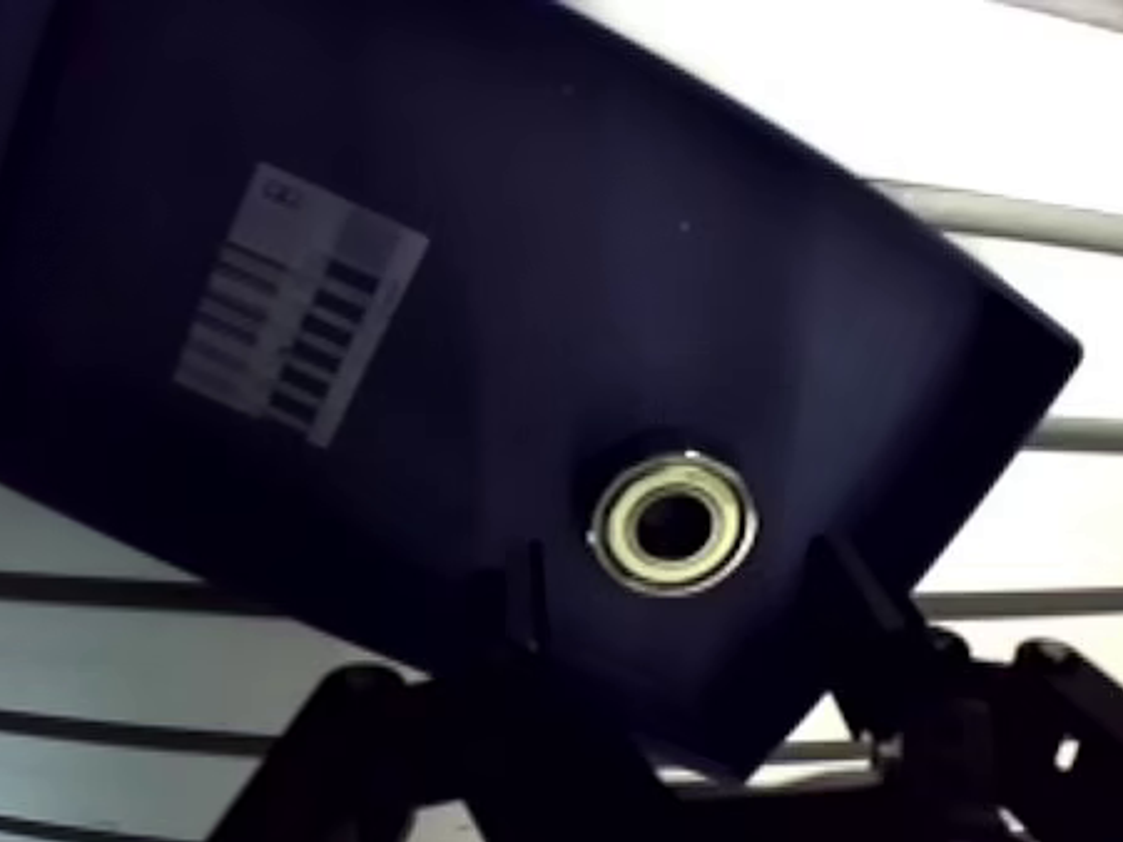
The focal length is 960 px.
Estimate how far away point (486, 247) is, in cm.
17.7
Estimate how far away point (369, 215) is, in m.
0.174
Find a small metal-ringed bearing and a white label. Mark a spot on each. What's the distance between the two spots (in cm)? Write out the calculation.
Small metal-ringed bearing: pixel (676, 487), depth ≈ 19.0 cm
White label: pixel (314, 262), depth ≈ 17.8 cm
Gap across the image ≈ 8.3 cm
Depth gap = 19.0 − 17.8 = 1.2 cm
Distance = √(gap across the image² + depth gap²) = √(8.3² + 1.2²) = 8.4 cm
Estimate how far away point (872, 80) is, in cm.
16.5
